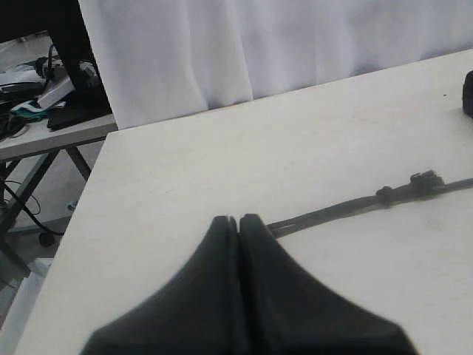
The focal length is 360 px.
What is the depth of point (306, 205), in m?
0.41
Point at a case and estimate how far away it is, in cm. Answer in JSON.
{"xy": [467, 92], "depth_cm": 45.2}
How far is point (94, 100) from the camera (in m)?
0.79
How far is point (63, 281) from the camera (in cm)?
38.8
